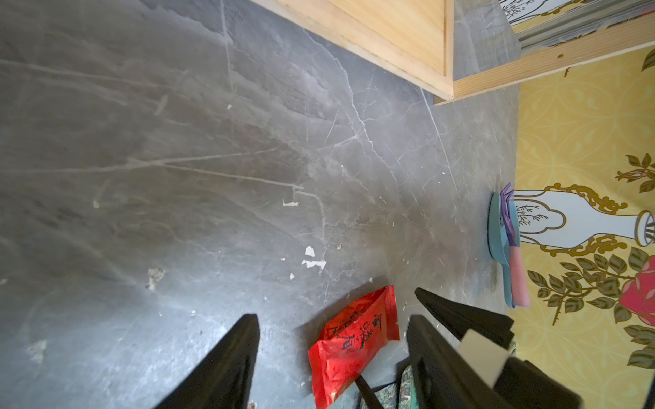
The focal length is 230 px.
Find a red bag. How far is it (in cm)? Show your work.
Position in the image: (355, 334)
Endpoints: (312, 379), (395, 301)
Size in the image = √((395 − 312)² + (379 − 301)²) = 114 px
Real size ≈ 9.9 cm
Distance from the camera = focal length × real size ÷ size in the image = 230 × 9.9 ÷ 114 = 20.0 cm
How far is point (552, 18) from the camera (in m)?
0.533
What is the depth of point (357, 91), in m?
0.208
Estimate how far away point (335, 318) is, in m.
0.194
